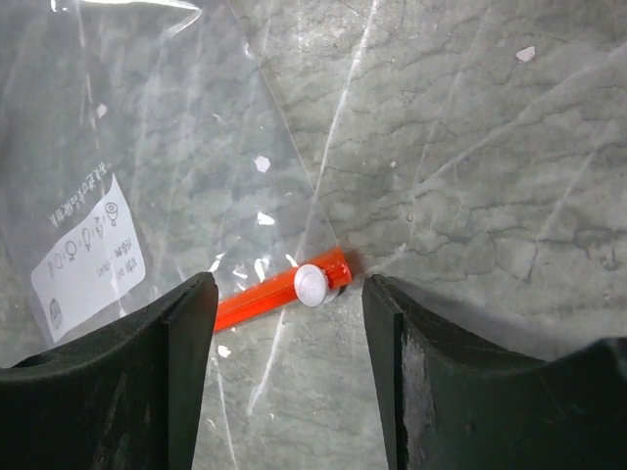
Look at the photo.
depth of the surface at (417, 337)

About 8.7 cm from the camera.

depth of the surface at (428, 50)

About 12.8 cm from the camera.

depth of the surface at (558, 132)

About 11.4 cm from the camera.

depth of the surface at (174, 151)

About 19.8 cm from the camera.

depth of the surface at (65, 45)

About 23.0 cm from the camera.

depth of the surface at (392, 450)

About 10.3 cm from the camera.

